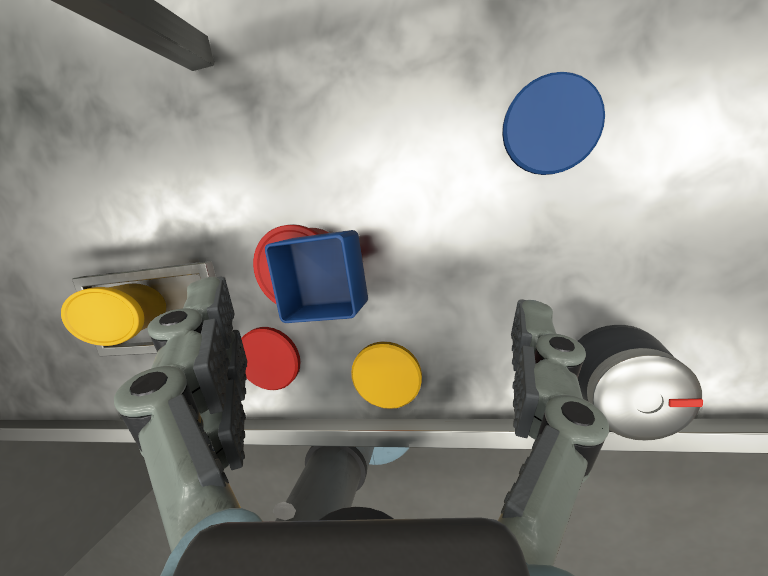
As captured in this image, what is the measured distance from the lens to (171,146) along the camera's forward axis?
410 mm

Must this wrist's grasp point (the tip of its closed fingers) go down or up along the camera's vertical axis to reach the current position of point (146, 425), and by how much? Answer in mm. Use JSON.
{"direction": "down", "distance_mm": 18}

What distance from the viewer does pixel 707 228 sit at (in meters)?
0.326

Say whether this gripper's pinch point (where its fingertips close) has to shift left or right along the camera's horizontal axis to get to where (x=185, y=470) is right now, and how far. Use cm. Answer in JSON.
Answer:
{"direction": "left", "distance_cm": 3.4}

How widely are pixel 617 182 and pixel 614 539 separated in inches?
67.52

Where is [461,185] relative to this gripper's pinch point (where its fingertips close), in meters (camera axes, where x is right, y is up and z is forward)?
(0.086, 0.123, 0.213)

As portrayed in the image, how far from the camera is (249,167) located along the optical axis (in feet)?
1.306

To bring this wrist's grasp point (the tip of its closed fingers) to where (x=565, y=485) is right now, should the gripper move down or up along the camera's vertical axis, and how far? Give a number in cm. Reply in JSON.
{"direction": "down", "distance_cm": 3.1}

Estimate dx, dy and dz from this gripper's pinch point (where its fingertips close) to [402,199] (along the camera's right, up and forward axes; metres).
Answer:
(0.024, 0.112, 0.229)

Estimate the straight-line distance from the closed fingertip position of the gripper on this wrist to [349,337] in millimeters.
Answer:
291

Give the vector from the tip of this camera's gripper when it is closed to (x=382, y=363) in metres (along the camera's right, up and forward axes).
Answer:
(0.002, -0.080, 0.271)

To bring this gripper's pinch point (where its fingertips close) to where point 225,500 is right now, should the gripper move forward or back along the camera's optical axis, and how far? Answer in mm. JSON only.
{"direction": "back", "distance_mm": 82}

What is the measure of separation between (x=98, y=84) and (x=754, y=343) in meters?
0.787

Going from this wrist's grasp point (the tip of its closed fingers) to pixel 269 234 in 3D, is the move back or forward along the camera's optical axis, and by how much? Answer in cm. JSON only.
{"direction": "forward", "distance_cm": 20.4}

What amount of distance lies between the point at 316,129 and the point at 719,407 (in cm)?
53.3

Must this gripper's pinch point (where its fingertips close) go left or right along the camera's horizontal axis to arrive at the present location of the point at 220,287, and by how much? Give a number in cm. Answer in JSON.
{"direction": "left", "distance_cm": 5.8}

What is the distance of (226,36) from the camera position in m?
0.366

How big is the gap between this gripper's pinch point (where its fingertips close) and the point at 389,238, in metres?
0.252

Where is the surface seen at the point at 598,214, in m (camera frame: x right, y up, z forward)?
(0.217, 0.074, 0.341)

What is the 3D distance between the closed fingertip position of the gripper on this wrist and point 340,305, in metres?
0.197
